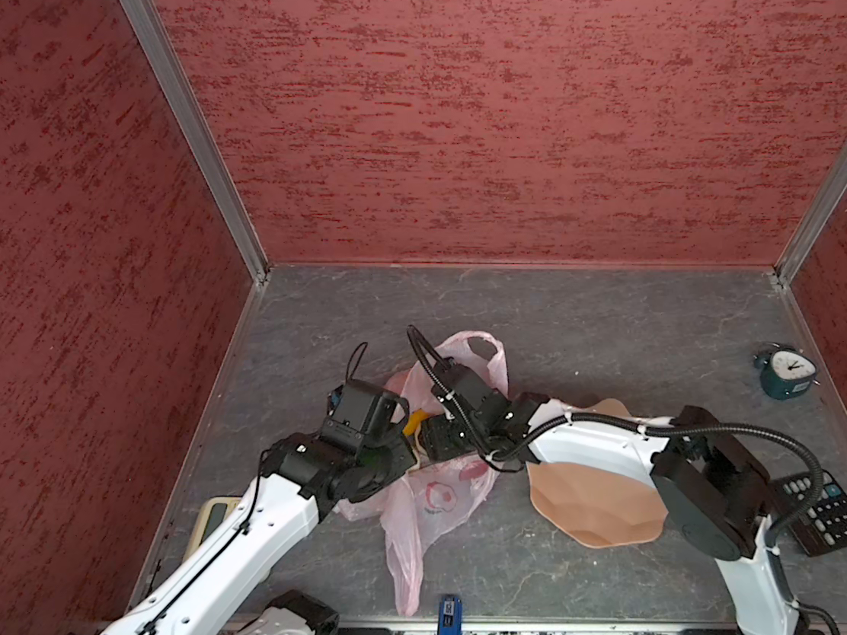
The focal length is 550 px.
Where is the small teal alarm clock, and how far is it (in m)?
(787, 372), 1.017 m
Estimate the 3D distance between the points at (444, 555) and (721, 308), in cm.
75.2
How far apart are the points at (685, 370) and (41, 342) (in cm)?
101.0
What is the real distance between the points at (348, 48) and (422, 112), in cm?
15.6
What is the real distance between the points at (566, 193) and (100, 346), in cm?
82.6
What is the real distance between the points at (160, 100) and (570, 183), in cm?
73.4
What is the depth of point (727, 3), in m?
0.84
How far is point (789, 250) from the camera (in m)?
1.23
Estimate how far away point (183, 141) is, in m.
0.99
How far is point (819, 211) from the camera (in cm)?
113.3
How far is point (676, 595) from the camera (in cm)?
81.5
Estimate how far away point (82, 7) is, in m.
0.74
